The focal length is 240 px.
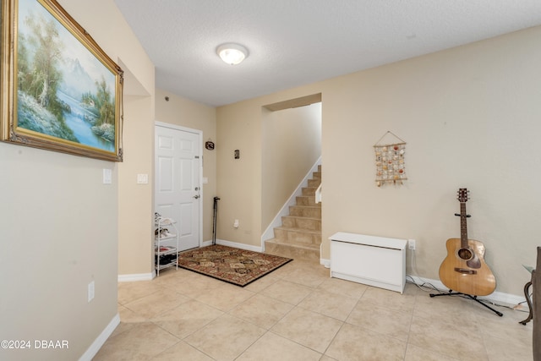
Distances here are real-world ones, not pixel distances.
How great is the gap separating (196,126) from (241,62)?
1.80 m

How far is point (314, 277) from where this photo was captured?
296 cm

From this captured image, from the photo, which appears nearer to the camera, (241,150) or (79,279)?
(79,279)

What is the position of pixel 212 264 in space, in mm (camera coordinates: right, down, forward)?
(-817, 1180, 3375)

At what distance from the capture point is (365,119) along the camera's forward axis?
3070mm

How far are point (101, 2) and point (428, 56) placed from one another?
314 cm

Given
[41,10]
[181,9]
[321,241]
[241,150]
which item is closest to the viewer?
[41,10]

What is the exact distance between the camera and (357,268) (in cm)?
276

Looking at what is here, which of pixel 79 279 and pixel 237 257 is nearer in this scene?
pixel 79 279

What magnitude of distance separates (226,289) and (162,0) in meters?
2.75

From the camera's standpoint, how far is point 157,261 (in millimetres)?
3148

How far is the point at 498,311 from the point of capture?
214 centimetres

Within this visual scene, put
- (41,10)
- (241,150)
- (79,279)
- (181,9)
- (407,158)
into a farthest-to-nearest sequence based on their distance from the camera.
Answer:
(241,150) → (407,158) → (181,9) → (79,279) → (41,10)

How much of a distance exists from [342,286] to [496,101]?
2455 mm

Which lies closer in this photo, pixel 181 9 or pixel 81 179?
pixel 81 179

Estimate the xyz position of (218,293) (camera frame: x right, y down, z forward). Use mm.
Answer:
(-548, 1195, 2523)

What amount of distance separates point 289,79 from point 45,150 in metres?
2.86

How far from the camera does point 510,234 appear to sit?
2299 mm

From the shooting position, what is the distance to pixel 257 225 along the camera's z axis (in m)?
4.11

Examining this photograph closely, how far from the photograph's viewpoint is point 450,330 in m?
1.89

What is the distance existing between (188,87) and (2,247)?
3.16 metres

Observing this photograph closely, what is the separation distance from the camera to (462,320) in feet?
6.61

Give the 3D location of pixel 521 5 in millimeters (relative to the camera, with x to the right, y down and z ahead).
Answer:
(2045, -1423, 1945)
